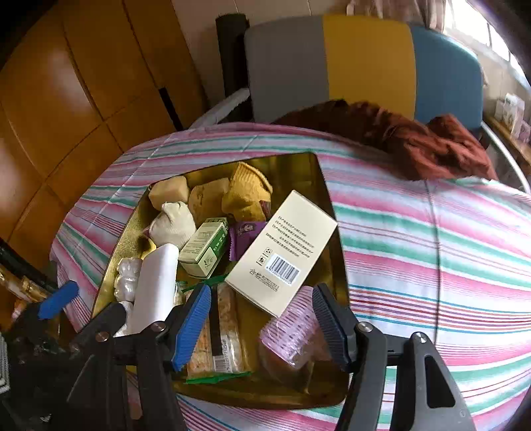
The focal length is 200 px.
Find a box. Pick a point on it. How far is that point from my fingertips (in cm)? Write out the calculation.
Where the fingertips would meet: at (262, 287), depth ≈ 12.9 cm
Box: at (269, 273), depth ≈ 15.1 cm
Ahead = object depth − fingertip depth = 15.1 − 12.9 = 2.2 cm
Right of the fingertips ≈ 0.6 cm
Down from the fingertips ≈ -0.5 cm
Straight-line distance = √(ahead² + right² + down²) = √(2.2² + 0.6² + (-0.5)²) = 2.3 cm
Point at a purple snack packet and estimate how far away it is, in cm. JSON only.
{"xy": [242, 232], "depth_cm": 22.0}
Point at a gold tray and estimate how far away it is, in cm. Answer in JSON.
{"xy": [321, 385], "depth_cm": 13.6}
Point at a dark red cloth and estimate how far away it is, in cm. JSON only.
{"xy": [412, 144], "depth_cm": 24.0}
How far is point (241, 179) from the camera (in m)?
0.225
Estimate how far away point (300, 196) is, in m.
0.174
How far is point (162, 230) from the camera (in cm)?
20.2
